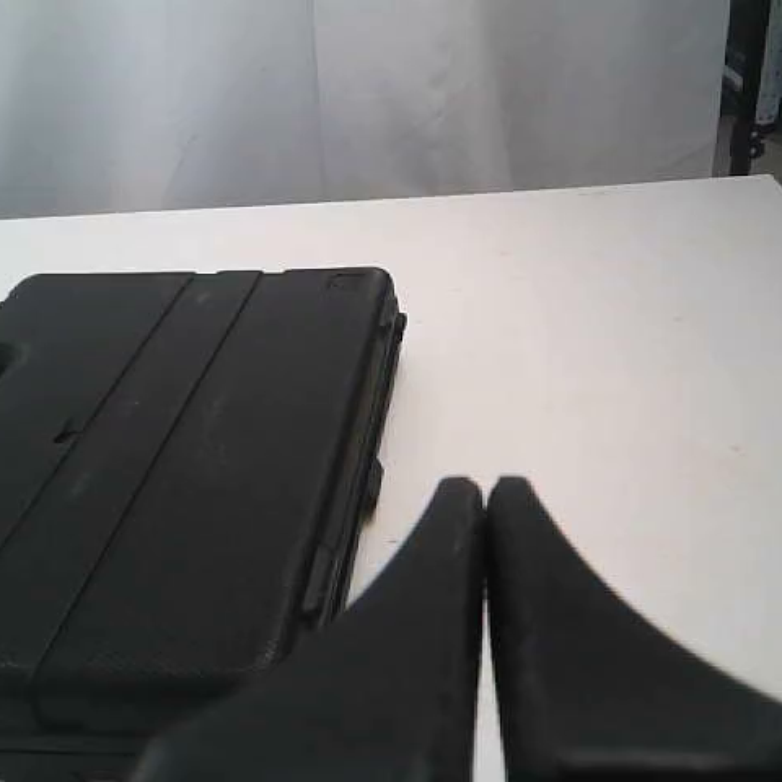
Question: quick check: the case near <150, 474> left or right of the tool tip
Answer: Hmm, left.

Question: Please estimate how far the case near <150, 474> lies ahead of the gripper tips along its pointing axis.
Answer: I'd say 17.8 cm.

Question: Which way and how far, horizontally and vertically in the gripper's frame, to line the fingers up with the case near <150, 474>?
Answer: You'd move 12.4 cm left and 7.8 cm down.

